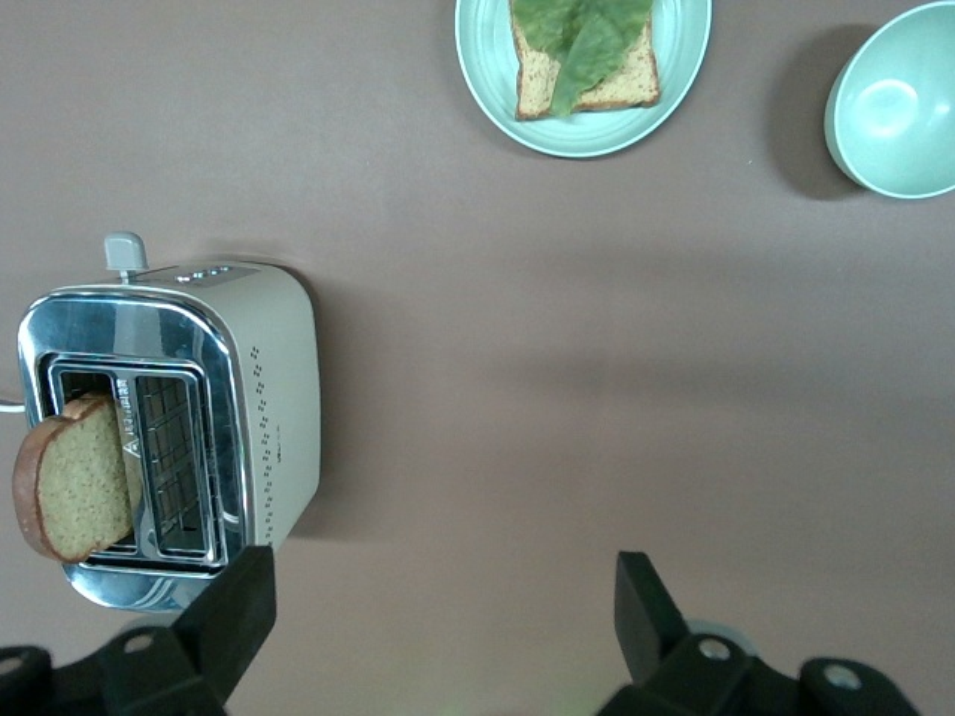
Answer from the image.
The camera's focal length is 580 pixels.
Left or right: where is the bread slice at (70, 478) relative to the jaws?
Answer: left
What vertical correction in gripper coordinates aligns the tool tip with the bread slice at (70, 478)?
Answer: 3.1 centimeters down
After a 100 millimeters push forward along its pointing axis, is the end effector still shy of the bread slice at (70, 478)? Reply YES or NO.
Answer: YES
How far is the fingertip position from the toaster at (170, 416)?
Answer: 32.7 centimeters
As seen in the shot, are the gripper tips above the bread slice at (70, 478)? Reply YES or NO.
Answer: NO
